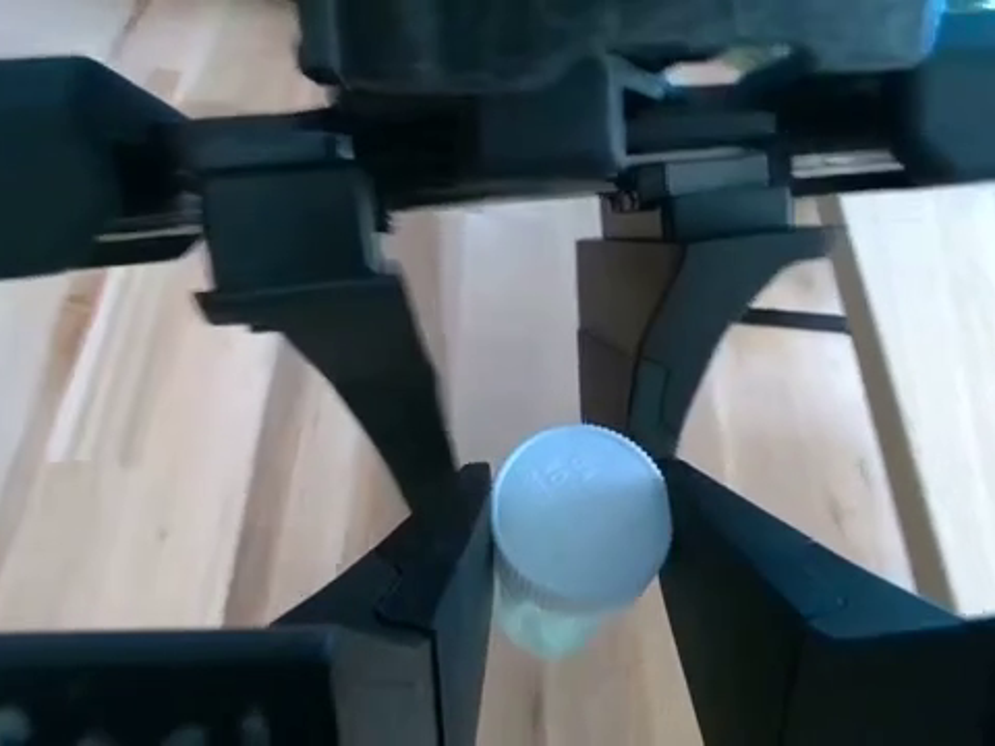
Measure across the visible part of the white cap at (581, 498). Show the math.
Physical span ≈ 2.6 cm
Opposite edges: (581, 425), (581, 610)
Span in pixels = 610 − 425 = 185 px
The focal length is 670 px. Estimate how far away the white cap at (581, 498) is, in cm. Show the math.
Depth = focal length × physical span ÷ span in pixels = 670 × 2.6 ÷ 185 = 9.4 cm
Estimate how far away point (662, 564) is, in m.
0.10
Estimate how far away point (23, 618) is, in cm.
25.7
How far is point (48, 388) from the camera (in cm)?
30.0
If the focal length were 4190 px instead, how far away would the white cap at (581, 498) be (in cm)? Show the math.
Depth = focal length × physical span ÷ span in pixels = 4190 × 2.6 ÷ 185 = 58.9 cm
